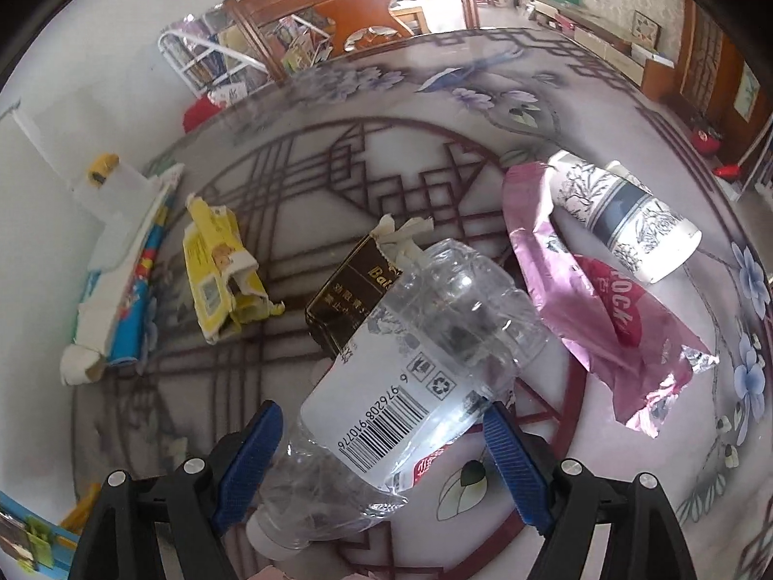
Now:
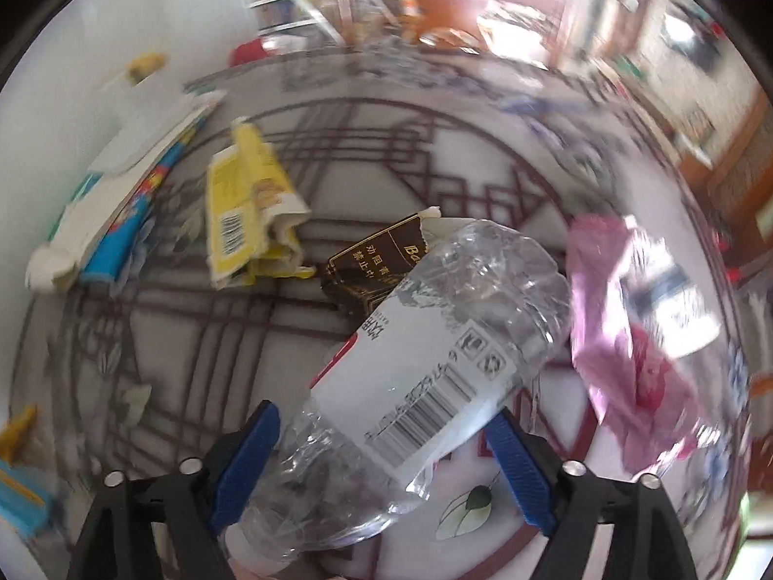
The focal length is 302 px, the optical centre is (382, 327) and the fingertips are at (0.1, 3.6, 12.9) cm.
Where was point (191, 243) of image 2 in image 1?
[189, 310]
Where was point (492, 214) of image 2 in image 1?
[431, 199]
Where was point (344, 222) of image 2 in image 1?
[304, 254]
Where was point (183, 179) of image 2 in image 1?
[170, 256]
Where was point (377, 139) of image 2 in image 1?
[317, 166]
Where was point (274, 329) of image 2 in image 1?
[267, 364]
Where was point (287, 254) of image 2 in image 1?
[258, 299]
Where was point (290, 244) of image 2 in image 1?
[255, 292]
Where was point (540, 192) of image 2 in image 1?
[476, 159]
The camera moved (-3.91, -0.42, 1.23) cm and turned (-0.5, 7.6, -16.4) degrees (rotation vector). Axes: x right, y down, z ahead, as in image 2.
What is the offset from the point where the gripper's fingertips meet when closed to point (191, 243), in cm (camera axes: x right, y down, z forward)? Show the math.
In image 1: (189, 310)
Lens distortion: large, but it mostly cancels out here
Corrected for the turn = (189, 310) rotated by (0.5, -7.6, 16.4) degrees = (142, 240)
Disparity in x = 142 - 191 = -49 px
Pixels from centre = 142 - 382 = -240 px
Depth = (focal length · move right - pixels from centre · move ahead) / disparity = (302 · (-3.91) - (-240) · 1.23) / (-49) = (-1180.82 - (-295.2)) / (-49) = -885.62 / (-49) = 18.1 cm
Right of the camera ≈ -13.9 cm
Down from the camera ≈ -6.1 cm
Offset = (right, down, depth) - fingertips = (-13.9, -6.1, 18.1) - (0.1, 3.6, 12.9) = (-14.0, -9.7, 5.2) cm
Between the fingers? no
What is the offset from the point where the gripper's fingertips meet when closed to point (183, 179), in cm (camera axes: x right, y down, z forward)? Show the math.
In image 1: (170, 256)
Lens distortion: too large to triangulate
Depth by eye ≈ 20.9 cm
Right of the camera ≈ -18.6 cm
Down from the camera ≈ -13.8 cm
Offset = (right, down, depth) - fingertips = (-18.6, -13.8, 20.9) - (0.1, 3.6, 12.9) = (-18.7, -17.4, 8.0) cm
Between the fingers? no
